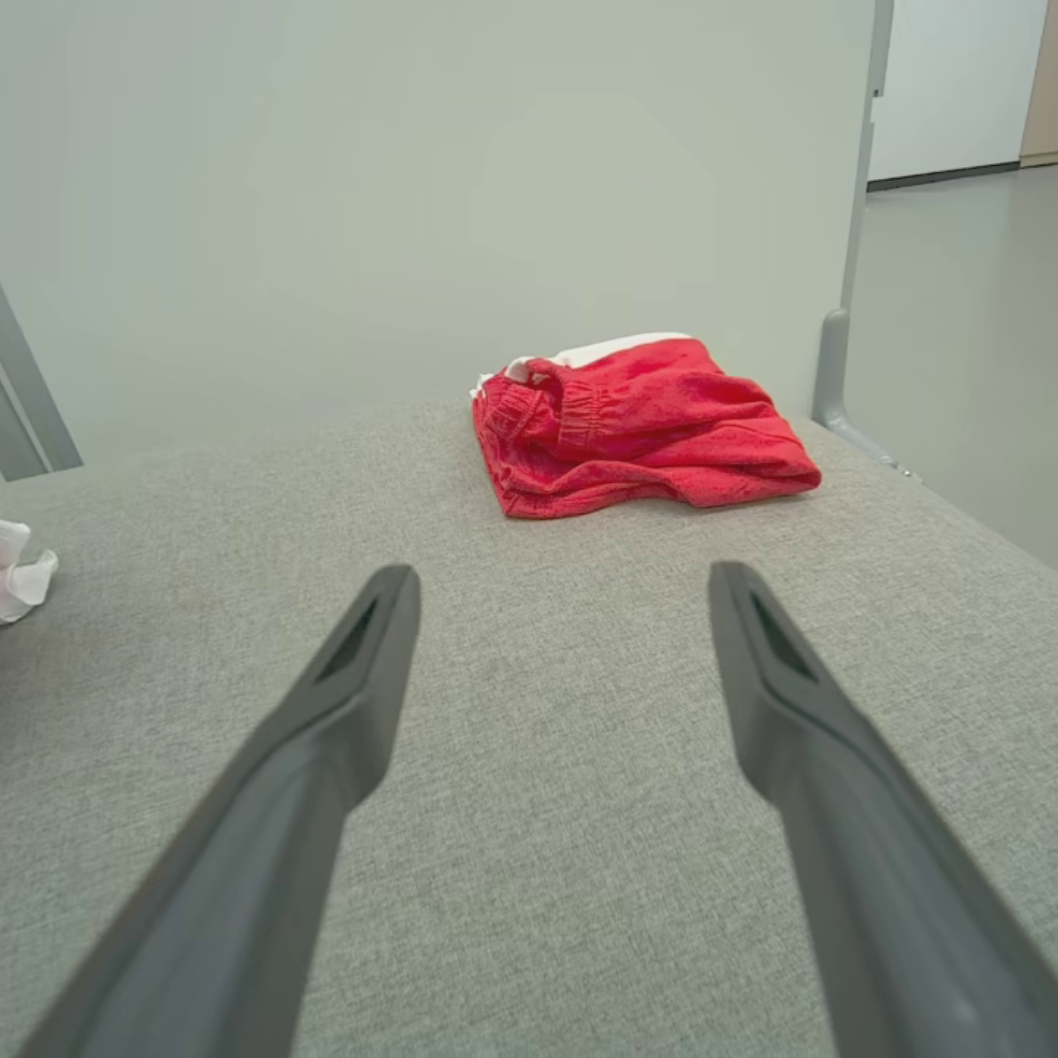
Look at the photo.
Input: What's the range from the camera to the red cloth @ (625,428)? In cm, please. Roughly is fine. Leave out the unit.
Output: 35
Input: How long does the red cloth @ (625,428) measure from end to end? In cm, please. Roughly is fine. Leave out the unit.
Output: 15
